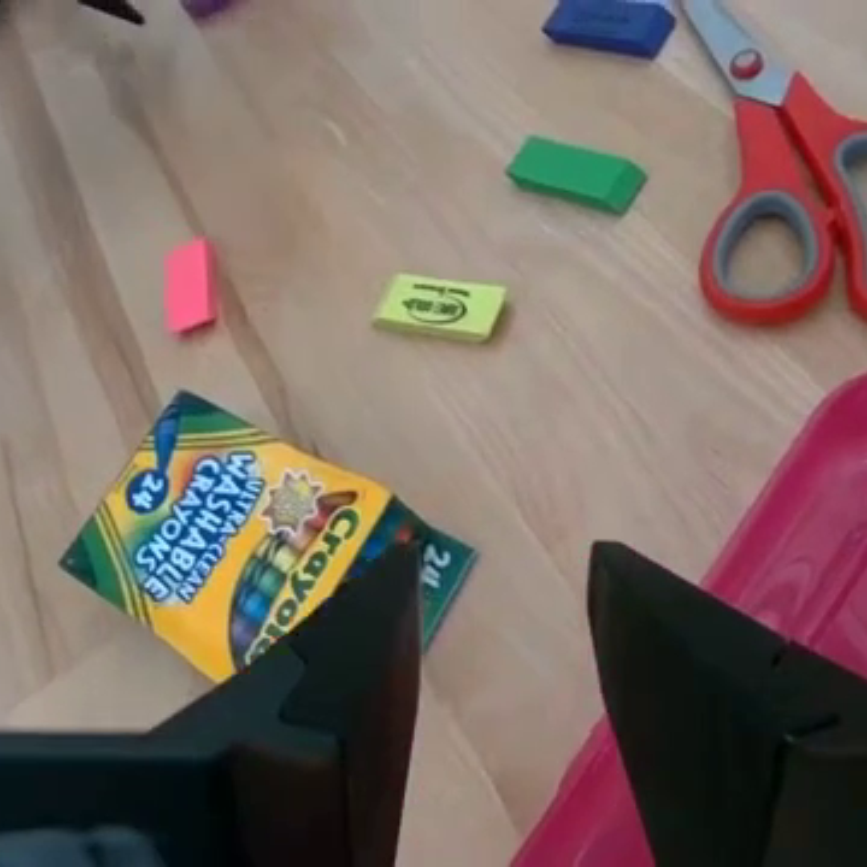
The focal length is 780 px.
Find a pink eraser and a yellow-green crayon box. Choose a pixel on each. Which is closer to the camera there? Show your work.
Pink eraser: at (191, 268), depth ≈ 32.6 cm
Yellow-green crayon box: at (234, 528), depth ≈ 24.1 cm
Depths: 24.1 < 32.6
Closer to the camera: yellow-green crayon box
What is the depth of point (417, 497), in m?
0.253
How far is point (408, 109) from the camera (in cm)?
33.2
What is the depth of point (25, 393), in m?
0.335
